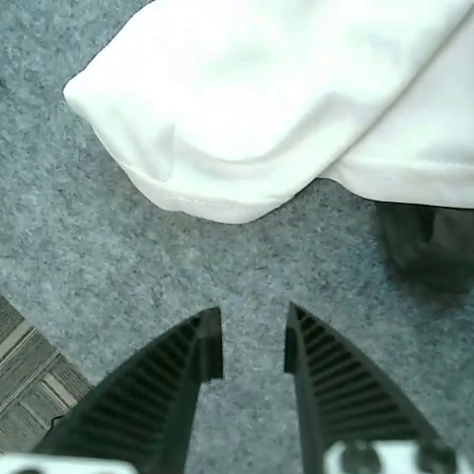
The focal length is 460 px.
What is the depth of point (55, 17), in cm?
20.2
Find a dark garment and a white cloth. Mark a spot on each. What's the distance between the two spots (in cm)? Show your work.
Dark garment: pixel (437, 245), depth ≈ 18.3 cm
White cloth: pixel (225, 103), depth ≈ 17.0 cm
Difference across the image ≈ 9.9 cm
Depth difference = 18.3 − 17.0 = 1.3 cm
Distance = √(difference across the image² + depth difference²) = √(9.9² + 1.3²) = 10.0 cm
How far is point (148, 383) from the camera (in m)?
0.10
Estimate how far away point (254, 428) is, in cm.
21.9
